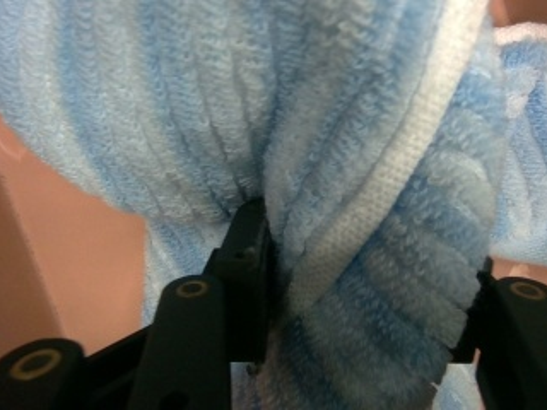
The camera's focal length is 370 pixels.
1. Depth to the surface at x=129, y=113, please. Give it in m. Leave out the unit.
0.087
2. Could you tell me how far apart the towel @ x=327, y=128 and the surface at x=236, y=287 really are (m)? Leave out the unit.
0.036
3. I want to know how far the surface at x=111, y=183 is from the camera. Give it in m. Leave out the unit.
0.095
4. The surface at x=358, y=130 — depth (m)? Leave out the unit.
0.070
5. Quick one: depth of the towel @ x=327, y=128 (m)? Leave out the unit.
0.074
